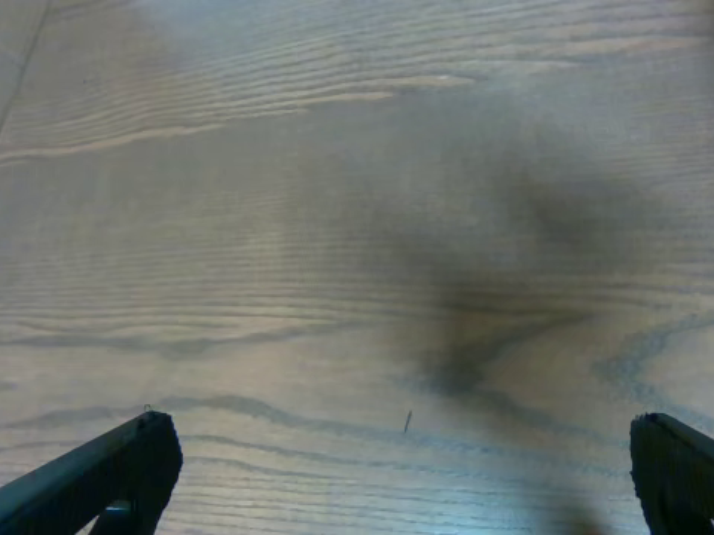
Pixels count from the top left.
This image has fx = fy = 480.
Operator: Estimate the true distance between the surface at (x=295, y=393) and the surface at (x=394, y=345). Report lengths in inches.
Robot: I'd say 2.9 in.
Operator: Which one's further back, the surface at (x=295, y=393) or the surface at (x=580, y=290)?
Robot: The surface at (x=295, y=393) is more distant.
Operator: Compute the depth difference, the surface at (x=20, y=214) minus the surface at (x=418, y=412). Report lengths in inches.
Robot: 7.8 in farther.
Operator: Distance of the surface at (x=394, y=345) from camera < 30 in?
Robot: yep
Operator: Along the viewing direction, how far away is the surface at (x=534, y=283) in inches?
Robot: Around 11.3 in.
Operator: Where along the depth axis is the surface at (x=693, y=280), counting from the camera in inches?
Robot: About 10.1 in.
